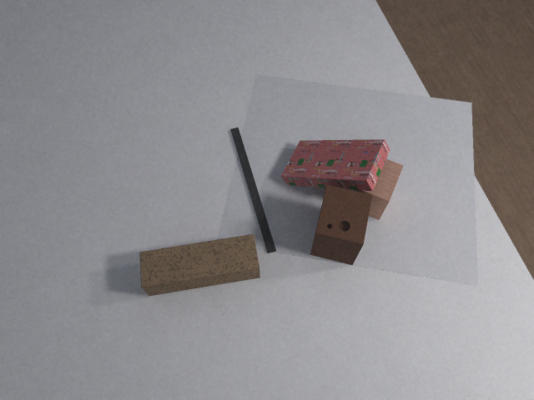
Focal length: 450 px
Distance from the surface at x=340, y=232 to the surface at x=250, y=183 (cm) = 17.4
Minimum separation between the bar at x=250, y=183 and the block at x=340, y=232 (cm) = 4.7
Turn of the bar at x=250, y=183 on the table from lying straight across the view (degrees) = 74
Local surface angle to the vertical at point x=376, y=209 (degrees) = 0
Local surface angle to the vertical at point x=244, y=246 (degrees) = 90
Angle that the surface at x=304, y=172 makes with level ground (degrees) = 33
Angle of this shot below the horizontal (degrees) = 64
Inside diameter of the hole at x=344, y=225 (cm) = 1.4
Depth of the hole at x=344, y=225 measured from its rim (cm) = 0.8
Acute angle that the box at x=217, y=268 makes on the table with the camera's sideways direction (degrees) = 10
